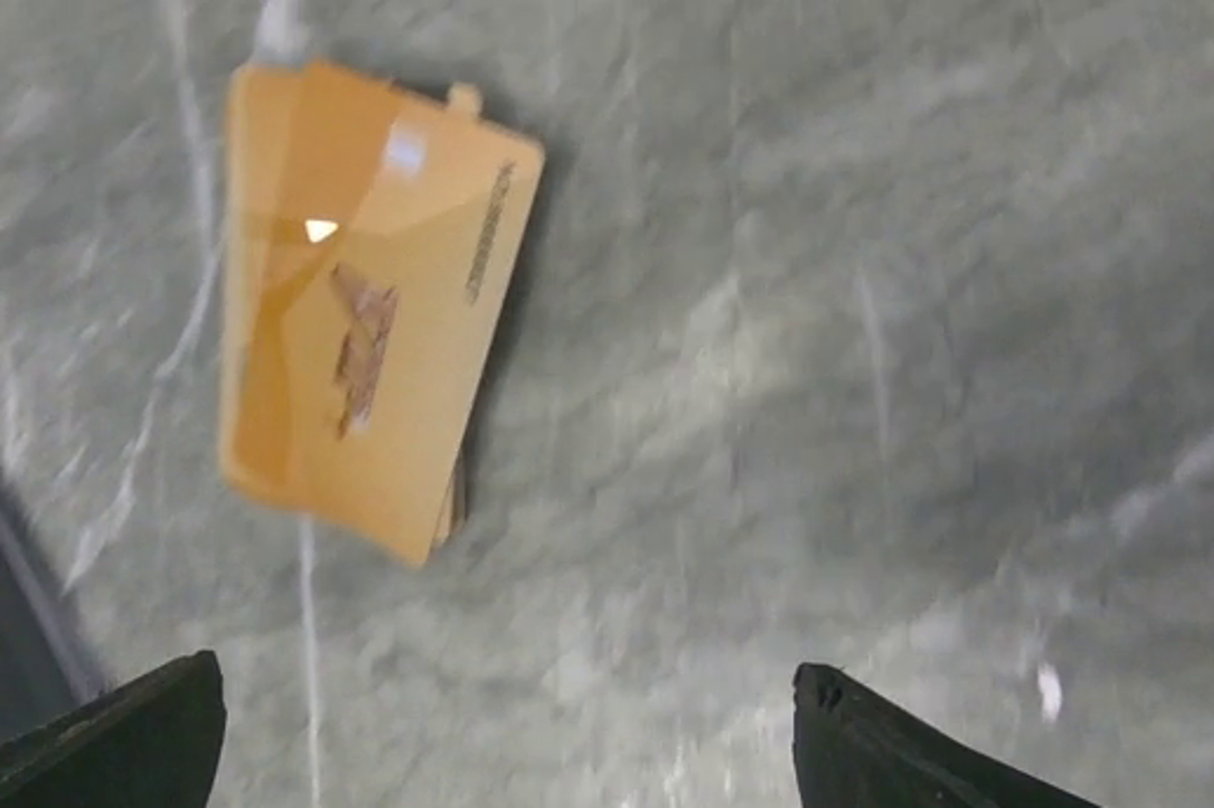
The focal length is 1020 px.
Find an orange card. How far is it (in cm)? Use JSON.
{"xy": [374, 306], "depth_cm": 19.8}
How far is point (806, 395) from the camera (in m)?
0.171
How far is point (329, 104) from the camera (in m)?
0.190
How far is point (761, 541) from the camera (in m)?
0.182
